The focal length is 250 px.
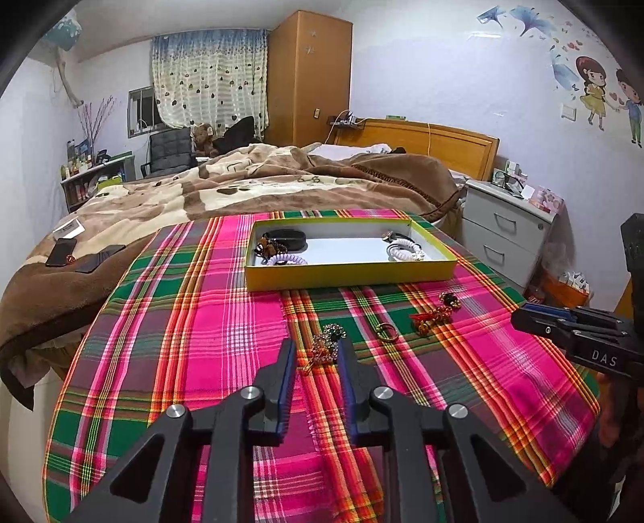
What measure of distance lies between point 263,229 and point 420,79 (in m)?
1.755

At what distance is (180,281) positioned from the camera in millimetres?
292

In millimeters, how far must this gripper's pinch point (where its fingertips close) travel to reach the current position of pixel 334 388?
74

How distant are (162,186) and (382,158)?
110.7 centimetres

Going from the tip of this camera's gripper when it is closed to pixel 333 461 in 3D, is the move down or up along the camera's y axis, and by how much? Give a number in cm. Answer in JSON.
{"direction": "down", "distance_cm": 8.5}

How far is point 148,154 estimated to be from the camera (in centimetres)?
184.9

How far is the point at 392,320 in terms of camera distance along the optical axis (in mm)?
254

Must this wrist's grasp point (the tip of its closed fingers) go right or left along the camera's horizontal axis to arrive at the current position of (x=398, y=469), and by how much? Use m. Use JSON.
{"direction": "right", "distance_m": 0.019}

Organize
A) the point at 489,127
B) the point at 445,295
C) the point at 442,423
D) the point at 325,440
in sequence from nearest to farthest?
the point at 442,423 → the point at 325,440 → the point at 445,295 → the point at 489,127

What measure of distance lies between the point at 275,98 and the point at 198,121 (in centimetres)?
83.8

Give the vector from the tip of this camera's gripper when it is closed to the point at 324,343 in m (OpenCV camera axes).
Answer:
(0.005, 0.022, 0.091)

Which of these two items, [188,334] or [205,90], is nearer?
[188,334]

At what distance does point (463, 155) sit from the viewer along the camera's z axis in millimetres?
1106

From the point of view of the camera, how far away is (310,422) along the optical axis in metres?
0.158

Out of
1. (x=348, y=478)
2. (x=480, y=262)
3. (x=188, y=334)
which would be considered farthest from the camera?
(x=480, y=262)

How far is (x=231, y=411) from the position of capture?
64 mm

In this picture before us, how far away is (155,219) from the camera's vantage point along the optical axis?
0.630 metres

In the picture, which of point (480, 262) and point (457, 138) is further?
point (457, 138)

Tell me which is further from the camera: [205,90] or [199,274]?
[205,90]

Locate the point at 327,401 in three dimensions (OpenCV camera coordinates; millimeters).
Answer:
(7, 92, 173)

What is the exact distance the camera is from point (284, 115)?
1.904 metres

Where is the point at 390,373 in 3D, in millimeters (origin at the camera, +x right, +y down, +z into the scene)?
(62, 79, 197)

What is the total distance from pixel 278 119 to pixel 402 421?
8.513 ft

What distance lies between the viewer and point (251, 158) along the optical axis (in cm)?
131.4

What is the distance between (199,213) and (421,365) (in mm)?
708

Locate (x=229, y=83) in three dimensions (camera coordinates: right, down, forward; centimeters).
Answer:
(-95.9, -212.2, 188.6)

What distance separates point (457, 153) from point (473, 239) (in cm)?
63.8
